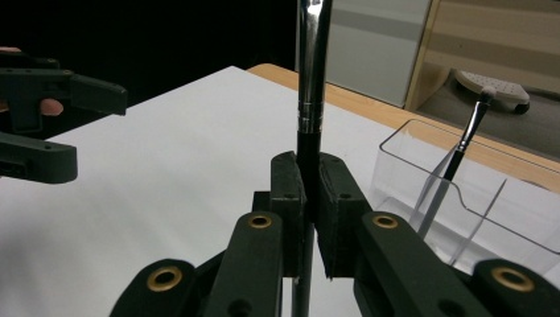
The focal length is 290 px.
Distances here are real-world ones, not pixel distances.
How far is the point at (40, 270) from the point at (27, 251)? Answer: 0.033 metres
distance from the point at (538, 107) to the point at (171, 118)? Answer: 1.953 metres
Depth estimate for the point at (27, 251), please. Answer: 0.281 metres
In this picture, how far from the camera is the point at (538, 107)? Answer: 1.566 metres
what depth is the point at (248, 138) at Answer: 0.417 metres
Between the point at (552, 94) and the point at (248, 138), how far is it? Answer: 2.085 metres
